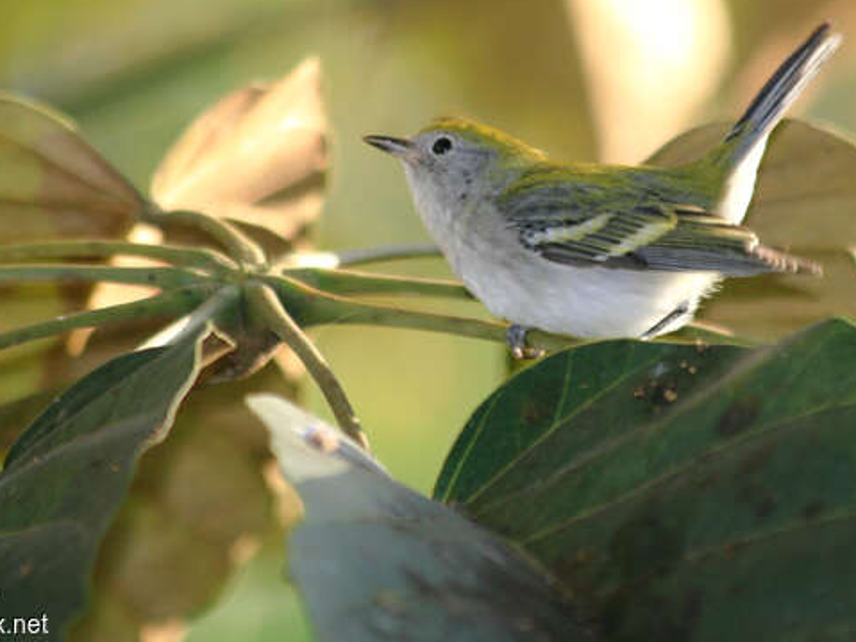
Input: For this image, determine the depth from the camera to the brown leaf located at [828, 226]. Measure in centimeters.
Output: 43.5 cm
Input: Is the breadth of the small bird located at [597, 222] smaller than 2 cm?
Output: No
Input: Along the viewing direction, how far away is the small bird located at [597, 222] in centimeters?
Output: 54.3 cm
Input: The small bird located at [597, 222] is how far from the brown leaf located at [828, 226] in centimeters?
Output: 11.5 cm
